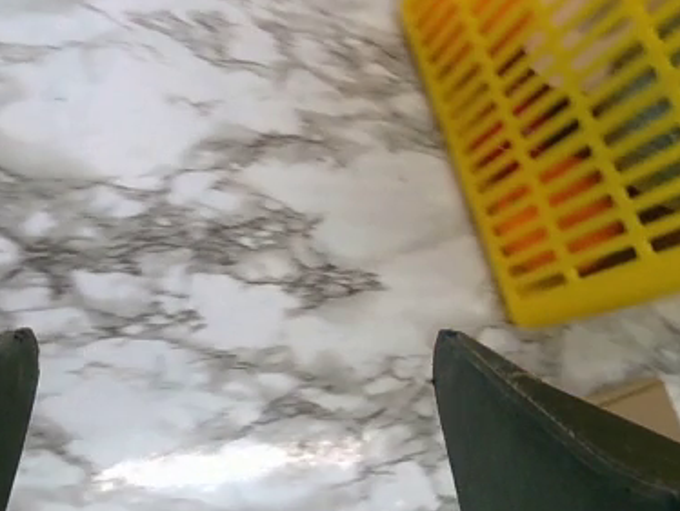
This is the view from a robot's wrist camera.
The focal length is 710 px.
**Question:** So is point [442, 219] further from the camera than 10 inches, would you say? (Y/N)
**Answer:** Y

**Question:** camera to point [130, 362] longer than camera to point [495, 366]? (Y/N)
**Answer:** Y

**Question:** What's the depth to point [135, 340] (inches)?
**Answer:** 13.2

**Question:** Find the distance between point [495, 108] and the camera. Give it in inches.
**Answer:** 18.2

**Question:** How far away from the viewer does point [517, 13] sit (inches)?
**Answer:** 17.0

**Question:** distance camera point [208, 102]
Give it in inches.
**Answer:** 16.3

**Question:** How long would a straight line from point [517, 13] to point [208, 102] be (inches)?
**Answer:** 7.4

